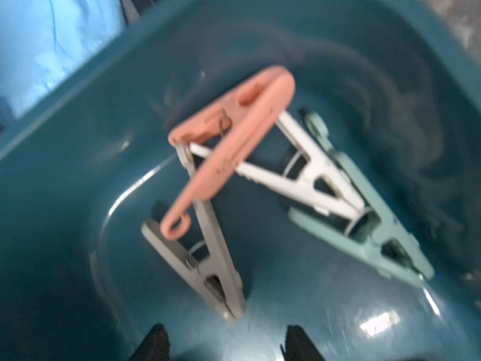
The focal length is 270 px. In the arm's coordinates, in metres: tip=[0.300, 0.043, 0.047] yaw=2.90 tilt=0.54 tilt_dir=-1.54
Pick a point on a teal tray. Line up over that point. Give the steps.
Teal tray: at (24, 275)
Going straight down, the gripper lands at: (242, 306)
Offset right in the picture ≈ -0.079 m
Offset up in the picture ≈ 0.018 m
Picture right, in the arm's axes = (cos(yaw), sin(yaw)) = (cos(2.90), sin(2.90)) = (-0.971, 0.239)
Picture up, in the arm's axes = (-sin(yaw), cos(yaw)) = (-0.239, -0.971)
Move = offset right × picture right + offset up × picture up = -0.079 × (-0.971, 0.239) + 0.018 × (-0.239, -0.971) = (0.072, -0.036) m
Target = tip + move = (0.300, 0.043) + (0.072, -0.036) = (0.372, 0.007) m
Length of the move = √(0.072² + (-0.036)²) = 0.080 m
Already lined up (within 0.02 m)? 0.080 ≥ 0.02, so no
